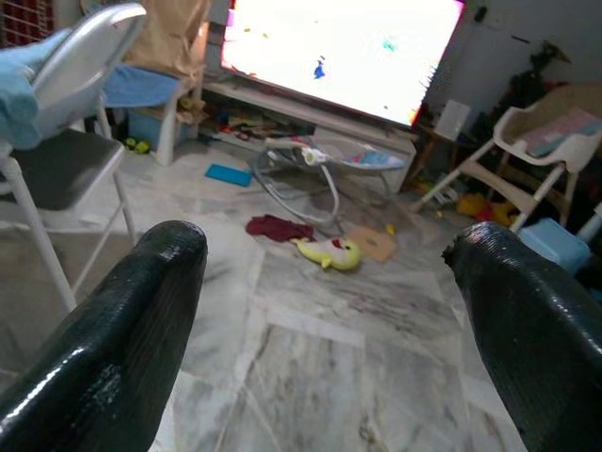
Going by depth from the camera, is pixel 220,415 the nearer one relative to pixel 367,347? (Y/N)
Y.
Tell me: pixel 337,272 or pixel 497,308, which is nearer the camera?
pixel 497,308
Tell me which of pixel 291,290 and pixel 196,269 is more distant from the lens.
pixel 291,290
